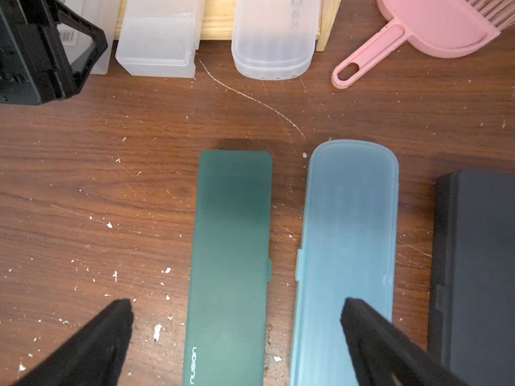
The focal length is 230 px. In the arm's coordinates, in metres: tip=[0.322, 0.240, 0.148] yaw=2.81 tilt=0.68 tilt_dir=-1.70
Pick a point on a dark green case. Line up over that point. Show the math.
Dark green case: at (230, 243)
Going straight down, the gripper lands at: (247, 270)
Error right in the picture ≈ -0.015 m
Error up in the picture ≈ 0.022 m
Picture right, in the arm's axes = (cos(yaw), sin(yaw)) = (cos(2.81), sin(2.81)) = (-0.946, 0.326)
Picture up, in the arm's axes = (-sin(yaw), cos(yaw)) = (-0.326, -0.946)
Move = error right × picture right + error up × picture up = -0.015 × (-0.946, 0.326) + 0.022 × (-0.326, -0.946) = (0.007, -0.026) m
Goal = tip + move = (0.322, 0.240) + (0.007, -0.026) = (0.329, 0.214) m
Length of the move = √(0.007² + (-0.026)²) = 0.027 m
Lined up to begin with (within 0.02 m)? 0.027 ≥ 0.02, so no
